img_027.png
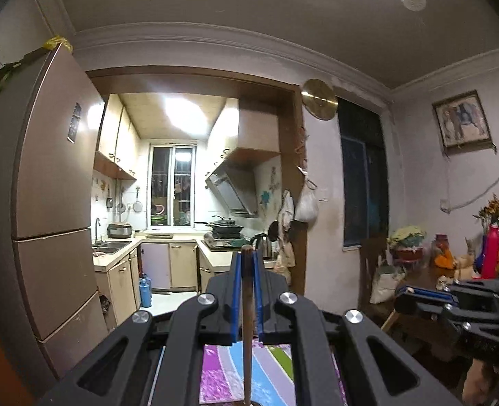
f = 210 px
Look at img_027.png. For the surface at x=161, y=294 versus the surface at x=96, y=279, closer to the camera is the surface at x=96, y=279.
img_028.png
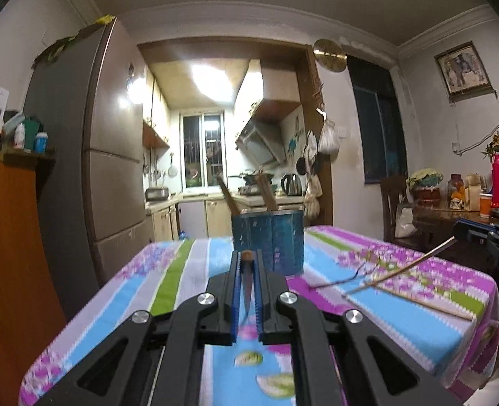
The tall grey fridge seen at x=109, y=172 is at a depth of 0.75 m.
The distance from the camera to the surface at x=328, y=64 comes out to 1.46 m.
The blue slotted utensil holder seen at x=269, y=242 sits 0.40 m from the camera.
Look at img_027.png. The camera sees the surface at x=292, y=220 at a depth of 1.41 m.
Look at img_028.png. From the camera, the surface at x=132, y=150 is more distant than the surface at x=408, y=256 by 0.60 m.
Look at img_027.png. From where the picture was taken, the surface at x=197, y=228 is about 3.31 m away.
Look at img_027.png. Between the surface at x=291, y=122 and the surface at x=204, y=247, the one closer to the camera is the surface at x=291, y=122.
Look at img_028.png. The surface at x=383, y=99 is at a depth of 1.74 m.
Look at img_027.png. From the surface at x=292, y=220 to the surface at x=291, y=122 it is 0.71 m.
